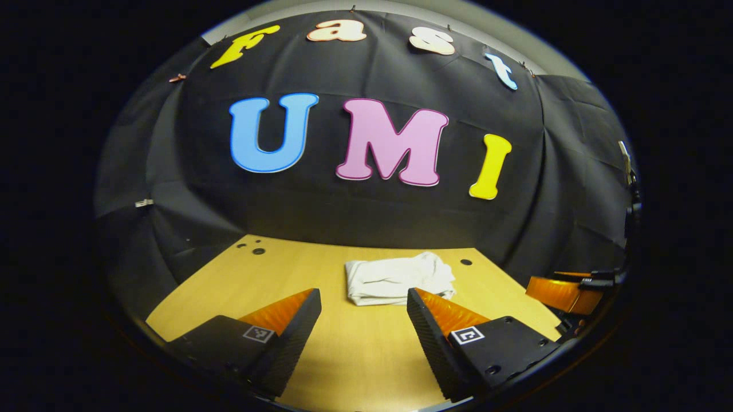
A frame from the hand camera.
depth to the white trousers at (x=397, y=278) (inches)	21.6
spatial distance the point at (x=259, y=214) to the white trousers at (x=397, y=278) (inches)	23.4
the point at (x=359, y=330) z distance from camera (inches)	13.4
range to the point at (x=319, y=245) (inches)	29.8
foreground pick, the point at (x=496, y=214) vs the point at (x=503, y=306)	point at (x=503, y=306)
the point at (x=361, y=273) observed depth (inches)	22.2
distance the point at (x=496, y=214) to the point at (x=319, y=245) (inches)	32.3
